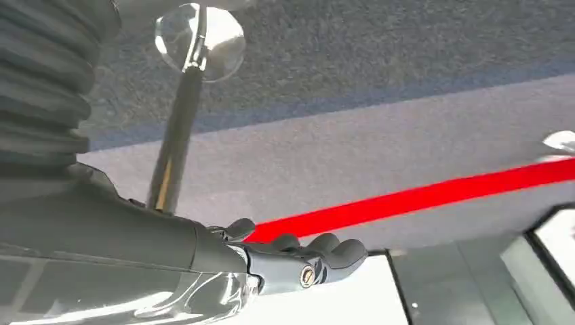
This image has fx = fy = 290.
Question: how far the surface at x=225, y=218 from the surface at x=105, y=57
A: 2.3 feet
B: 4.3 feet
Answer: B

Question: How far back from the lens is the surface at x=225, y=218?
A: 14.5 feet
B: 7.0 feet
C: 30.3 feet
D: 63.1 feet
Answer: B

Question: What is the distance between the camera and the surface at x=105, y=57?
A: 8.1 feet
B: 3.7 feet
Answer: B

